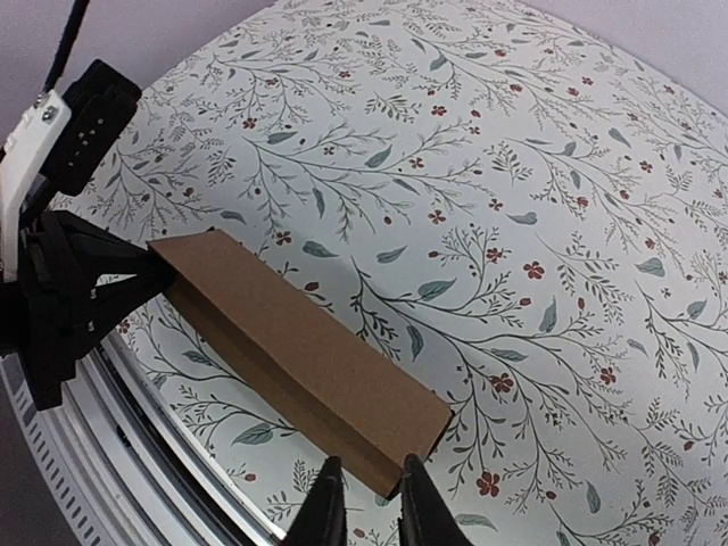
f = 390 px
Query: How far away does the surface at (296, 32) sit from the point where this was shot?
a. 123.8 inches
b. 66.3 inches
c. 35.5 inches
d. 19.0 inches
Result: d. 19.0 inches
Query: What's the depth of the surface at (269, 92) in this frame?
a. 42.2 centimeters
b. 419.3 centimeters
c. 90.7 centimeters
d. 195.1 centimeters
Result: a. 42.2 centimeters
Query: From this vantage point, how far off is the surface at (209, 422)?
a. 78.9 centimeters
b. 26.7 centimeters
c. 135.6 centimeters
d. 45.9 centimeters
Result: b. 26.7 centimeters
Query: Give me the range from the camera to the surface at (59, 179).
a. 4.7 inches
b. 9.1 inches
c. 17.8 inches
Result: a. 4.7 inches
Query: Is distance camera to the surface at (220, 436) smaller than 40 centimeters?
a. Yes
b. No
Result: a. Yes
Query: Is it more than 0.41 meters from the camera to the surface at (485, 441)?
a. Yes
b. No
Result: b. No
